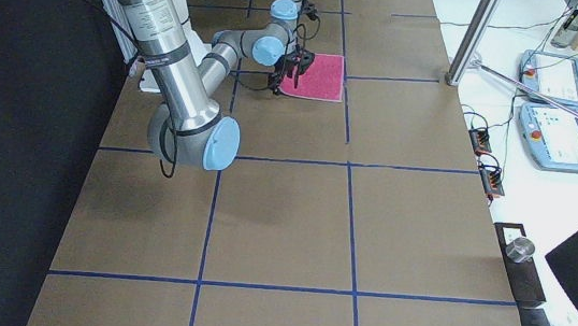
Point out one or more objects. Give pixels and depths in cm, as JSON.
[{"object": "black metal plate", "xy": [524, 279], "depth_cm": 106.4}, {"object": "small metal cylinder weight", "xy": [522, 249], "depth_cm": 108.8}]
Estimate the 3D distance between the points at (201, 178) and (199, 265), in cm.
27.9
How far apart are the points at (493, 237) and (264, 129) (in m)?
0.750
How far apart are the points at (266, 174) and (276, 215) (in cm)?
14.4
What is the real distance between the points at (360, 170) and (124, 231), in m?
0.718
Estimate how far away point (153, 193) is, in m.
1.174
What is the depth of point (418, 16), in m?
1.678
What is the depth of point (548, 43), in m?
1.721
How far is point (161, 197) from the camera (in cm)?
116.4
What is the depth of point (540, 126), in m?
1.426
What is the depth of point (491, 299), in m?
0.991
